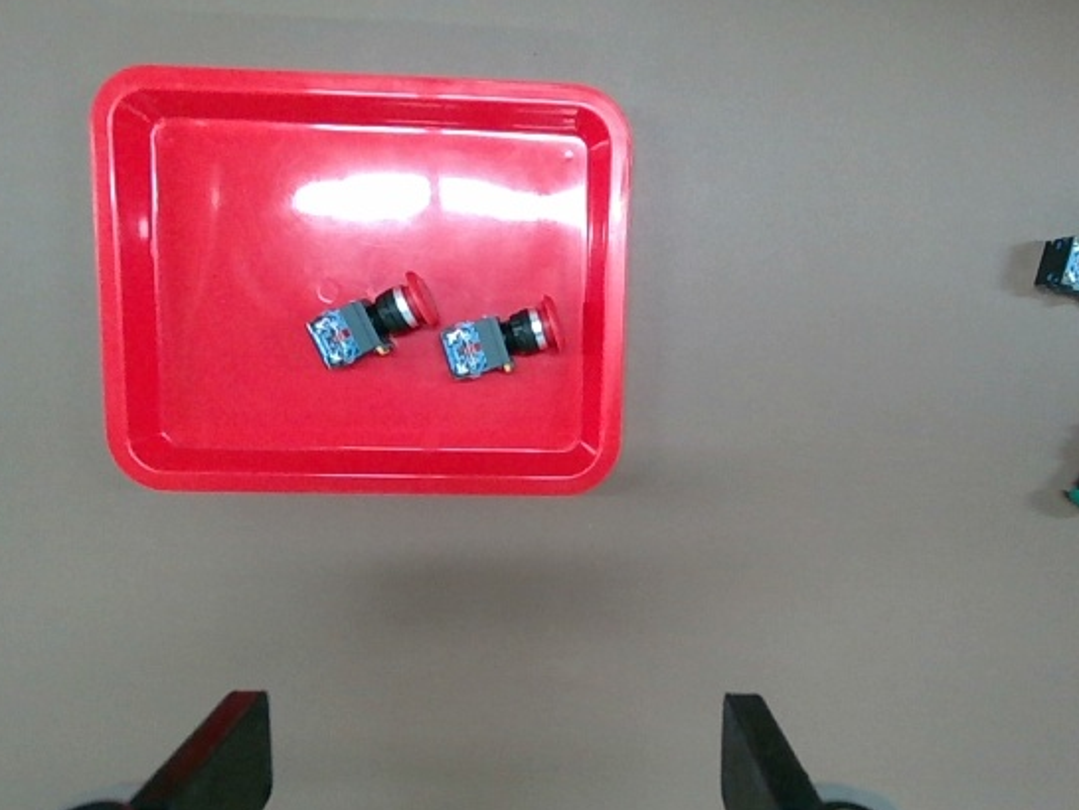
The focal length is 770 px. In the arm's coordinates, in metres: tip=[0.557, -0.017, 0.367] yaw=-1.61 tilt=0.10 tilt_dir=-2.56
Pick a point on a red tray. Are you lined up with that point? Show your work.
Red tray: pixel (267, 198)
Spot straight below the gripper: (502, 420)
Gap right in the image ~ -0.150 m
Gap up in the image ~ 0.152 m
Image right, in the arm's axes = (cos(yaw), sin(yaw)) = (cos(-1.61), sin(-1.61)) = (-0.039, -0.999)
Image up, in the arm's axes = (-sin(yaw), cos(yaw)) = (0.999, -0.039)
Move = gap right * image right + gap up * image up = -0.150 * (-0.039, -0.999) + 0.152 * (0.999, -0.039) = (0.158, 0.144) m
Target = tip + move = (0.557, -0.017) + (0.158, 0.144) = (0.715, 0.127) m
Distance to move = sqrt(0.158**2 + 0.144**2) = 0.214 m
Lined up (within 0.02 m)? 0.214 >= 0.02, so no
